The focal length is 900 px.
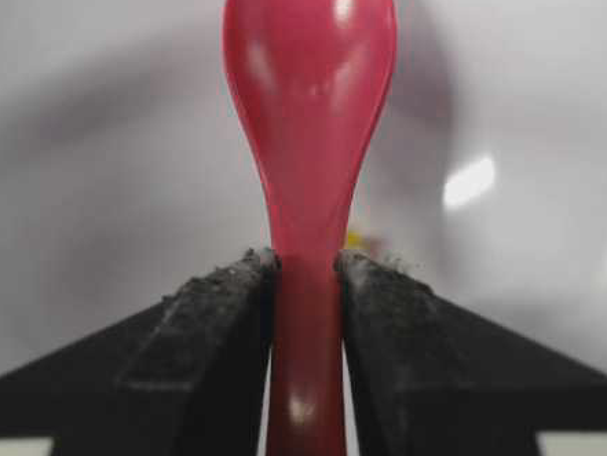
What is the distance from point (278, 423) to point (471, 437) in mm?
77

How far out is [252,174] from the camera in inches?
8.48

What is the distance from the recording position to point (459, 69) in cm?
20.7

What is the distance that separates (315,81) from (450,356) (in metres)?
0.10

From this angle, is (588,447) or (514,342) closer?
(588,447)

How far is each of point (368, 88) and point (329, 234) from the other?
1.33 inches

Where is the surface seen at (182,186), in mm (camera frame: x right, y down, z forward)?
(-29, -10, 214)

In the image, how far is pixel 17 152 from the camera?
0.623 ft

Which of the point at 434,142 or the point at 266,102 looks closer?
the point at 266,102

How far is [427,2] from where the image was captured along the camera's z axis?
203 millimetres

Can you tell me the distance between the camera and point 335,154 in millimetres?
178

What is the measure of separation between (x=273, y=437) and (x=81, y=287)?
6.8cm

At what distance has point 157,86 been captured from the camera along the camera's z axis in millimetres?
209

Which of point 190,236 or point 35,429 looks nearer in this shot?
point 35,429

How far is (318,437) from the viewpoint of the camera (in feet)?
0.49

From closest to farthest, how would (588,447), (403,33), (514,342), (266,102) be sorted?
(588,447) < (514,342) < (266,102) < (403,33)

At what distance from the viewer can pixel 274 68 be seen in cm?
18.5

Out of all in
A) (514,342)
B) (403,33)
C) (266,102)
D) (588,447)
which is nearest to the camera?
(588,447)

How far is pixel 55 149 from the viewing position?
19.7 centimetres

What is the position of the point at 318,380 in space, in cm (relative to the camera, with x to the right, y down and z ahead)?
(0.3, 2.7, 15.5)

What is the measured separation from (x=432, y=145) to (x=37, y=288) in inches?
3.75

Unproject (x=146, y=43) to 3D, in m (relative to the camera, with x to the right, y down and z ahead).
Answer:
(-0.035, -0.042, 0.204)

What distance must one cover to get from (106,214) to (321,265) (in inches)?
2.49
